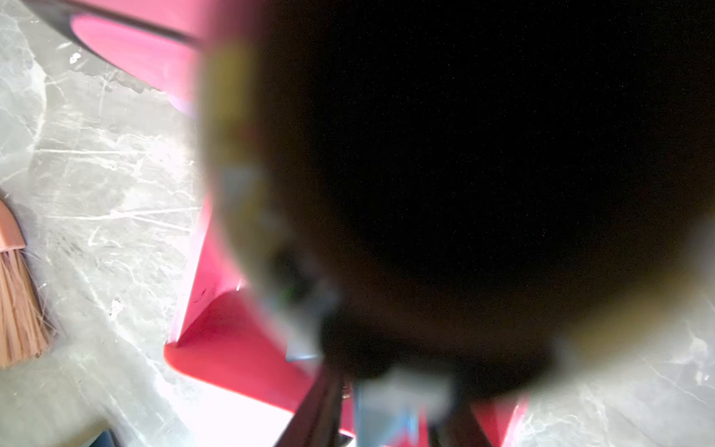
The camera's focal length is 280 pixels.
The spot at pixel (74, 229) is how far from the camera in centimeters? No need to be exact. Just the number. 19
Which is nearest the camera out of the spot at pixel (149, 446) and the spot at pixel (440, 430)? spot at pixel (440, 430)
is the spot at pixel (275, 382) closer than 30 cm to the camera
(Y/N) Y
whether the spot at pixel (182, 343) is farther from the viewer than the spot at pixel (77, 429)
(Y/N) N
The spot at pixel (218, 281) to the spot at pixel (275, 382), how far in centimeters? No need to be exact. Just the number. 6
